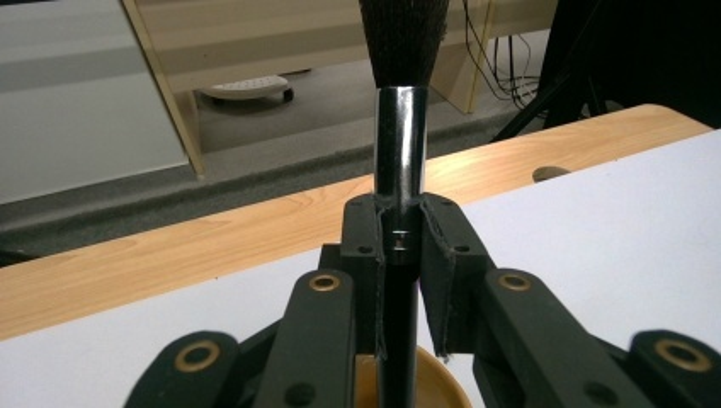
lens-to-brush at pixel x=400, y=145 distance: 3.3in
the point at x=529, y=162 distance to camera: 16.3in
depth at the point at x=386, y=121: 3.3in
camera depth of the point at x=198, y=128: 63.7in
